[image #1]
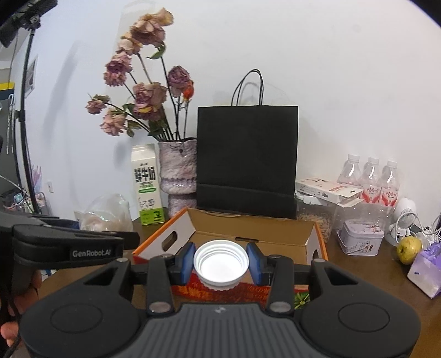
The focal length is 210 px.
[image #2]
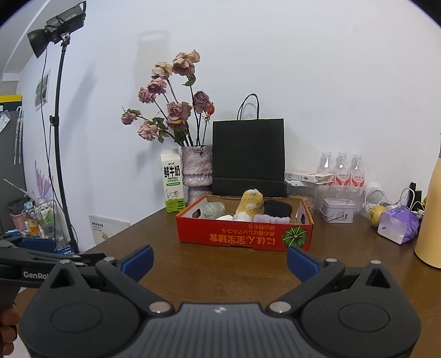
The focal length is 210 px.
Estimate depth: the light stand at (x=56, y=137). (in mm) 648 mm.
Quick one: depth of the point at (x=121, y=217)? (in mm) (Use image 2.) 1108 mm.
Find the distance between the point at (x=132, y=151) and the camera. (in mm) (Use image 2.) 965 mm.
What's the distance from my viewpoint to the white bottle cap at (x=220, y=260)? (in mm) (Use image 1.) 131 mm.
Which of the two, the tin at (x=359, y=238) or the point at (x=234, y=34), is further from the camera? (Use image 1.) The point at (x=234, y=34).
